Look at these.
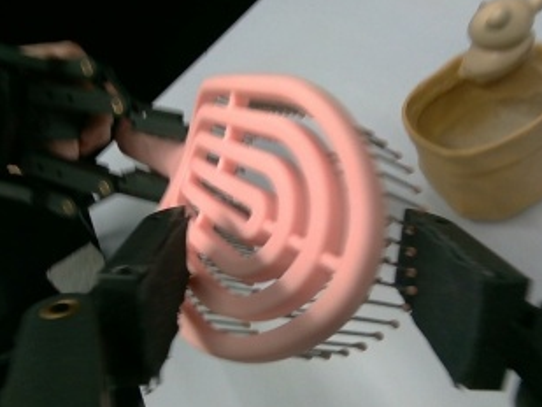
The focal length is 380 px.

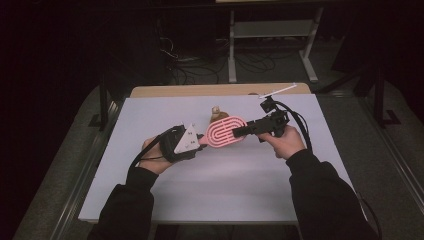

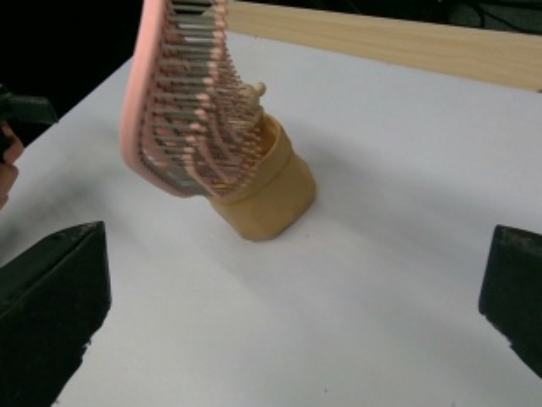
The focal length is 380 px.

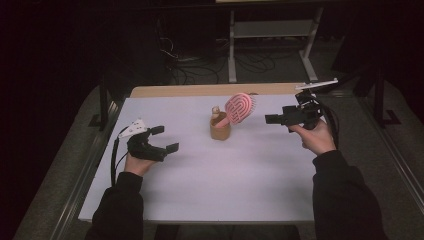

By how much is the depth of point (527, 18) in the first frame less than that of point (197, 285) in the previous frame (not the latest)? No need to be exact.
13 centimetres
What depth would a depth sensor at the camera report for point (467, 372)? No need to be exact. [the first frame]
about 7 centimetres
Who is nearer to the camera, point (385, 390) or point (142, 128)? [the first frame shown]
point (142, 128)
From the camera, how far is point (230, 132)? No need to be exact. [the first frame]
about 15 centimetres
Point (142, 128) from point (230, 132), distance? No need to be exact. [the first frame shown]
about 6 centimetres
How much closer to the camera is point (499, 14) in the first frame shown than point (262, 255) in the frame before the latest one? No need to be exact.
13 centimetres
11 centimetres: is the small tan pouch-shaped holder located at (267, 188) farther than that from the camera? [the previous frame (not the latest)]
yes
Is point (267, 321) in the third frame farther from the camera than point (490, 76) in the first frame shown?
yes
